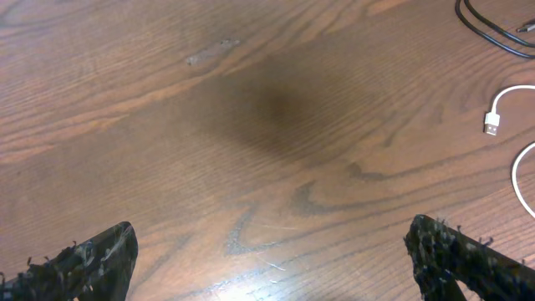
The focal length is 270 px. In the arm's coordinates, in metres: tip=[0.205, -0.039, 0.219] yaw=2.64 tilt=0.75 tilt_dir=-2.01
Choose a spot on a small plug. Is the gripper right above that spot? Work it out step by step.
Small plug: at (491, 117)
Going straight down, the gripper lands at: (277, 242)
Error right in the picture ≈ 0.262 m
Error up in the picture ≈ 0.146 m
Picture right, in the arm's axes = (cos(yaw), sin(yaw)) = (cos(2.64), sin(2.64)) = (-0.877, 0.481)
Picture up, in the arm's axes = (-sin(yaw), cos(yaw)) = (-0.481, -0.877)
Move = error right × picture right + error up × picture up = 0.262 × (-0.877, 0.481) + 0.146 × (-0.481, -0.877) = (-0.300, -0.002) m
Goal = tip + move = (0.205, -0.039) + (-0.300, -0.002) = (-0.095, -0.041) m
Length of the move = √((-0.300)² + (-0.002)²) = 0.300 m
Lined up (within 0.02 m)? 0.300 ≥ 0.02, so no
